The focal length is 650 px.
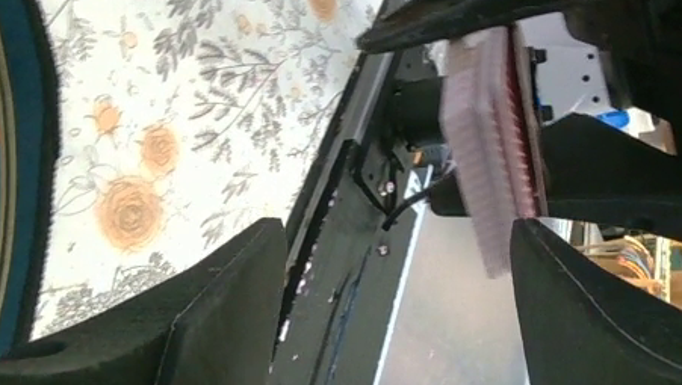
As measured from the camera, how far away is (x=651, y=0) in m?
0.191

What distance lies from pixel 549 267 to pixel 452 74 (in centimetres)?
8.7

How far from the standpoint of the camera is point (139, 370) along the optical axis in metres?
0.072

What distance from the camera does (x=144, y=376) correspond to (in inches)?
2.90

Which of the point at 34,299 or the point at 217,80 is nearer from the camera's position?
the point at 34,299

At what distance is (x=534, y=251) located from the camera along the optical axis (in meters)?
0.122

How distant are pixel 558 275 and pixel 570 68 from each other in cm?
43.5

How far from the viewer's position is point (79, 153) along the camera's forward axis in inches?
13.61

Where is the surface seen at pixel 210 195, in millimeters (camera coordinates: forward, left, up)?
(418, 80, -1)

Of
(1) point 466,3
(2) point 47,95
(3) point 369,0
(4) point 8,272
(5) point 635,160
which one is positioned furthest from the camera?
(3) point 369,0

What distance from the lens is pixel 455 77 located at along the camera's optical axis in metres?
0.181

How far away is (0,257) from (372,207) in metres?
0.320

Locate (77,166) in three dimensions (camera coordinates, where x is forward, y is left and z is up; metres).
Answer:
(0.344, 0.132, 0.014)

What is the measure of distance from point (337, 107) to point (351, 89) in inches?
1.08

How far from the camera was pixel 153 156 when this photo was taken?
0.384 metres

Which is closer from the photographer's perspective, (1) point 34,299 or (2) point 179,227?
(1) point 34,299

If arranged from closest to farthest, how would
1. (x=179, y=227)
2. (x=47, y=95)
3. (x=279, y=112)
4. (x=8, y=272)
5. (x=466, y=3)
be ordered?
(x=466, y=3) < (x=8, y=272) < (x=47, y=95) < (x=179, y=227) < (x=279, y=112)

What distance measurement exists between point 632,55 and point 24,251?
27.2 centimetres

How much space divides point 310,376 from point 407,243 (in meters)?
0.174

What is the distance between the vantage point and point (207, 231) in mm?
413

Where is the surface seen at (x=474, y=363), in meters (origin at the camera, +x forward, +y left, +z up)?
(0.709, -0.146, -0.185)

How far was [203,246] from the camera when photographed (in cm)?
40.9

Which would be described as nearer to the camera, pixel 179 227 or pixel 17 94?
pixel 17 94
